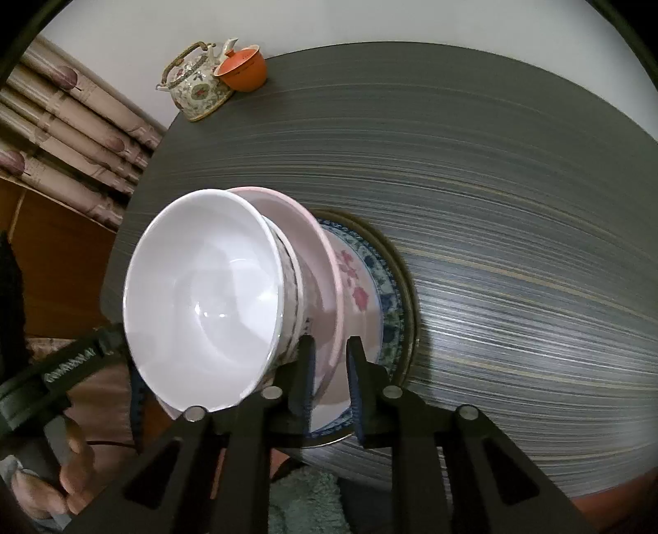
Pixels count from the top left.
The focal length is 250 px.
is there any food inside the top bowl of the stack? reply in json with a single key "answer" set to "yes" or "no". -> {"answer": "no"}
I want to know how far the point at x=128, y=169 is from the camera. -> 24.9 inches
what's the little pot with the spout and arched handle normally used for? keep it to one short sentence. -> it's normally used for brewing and pouring tea.
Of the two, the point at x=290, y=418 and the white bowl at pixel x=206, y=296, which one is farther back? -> the white bowl at pixel x=206, y=296
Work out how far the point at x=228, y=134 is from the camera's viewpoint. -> 12.2 inches
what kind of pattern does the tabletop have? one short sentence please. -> it has fine, streaky lines running across a dark grey surface.
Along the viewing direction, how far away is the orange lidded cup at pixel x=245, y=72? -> 10.8 inches
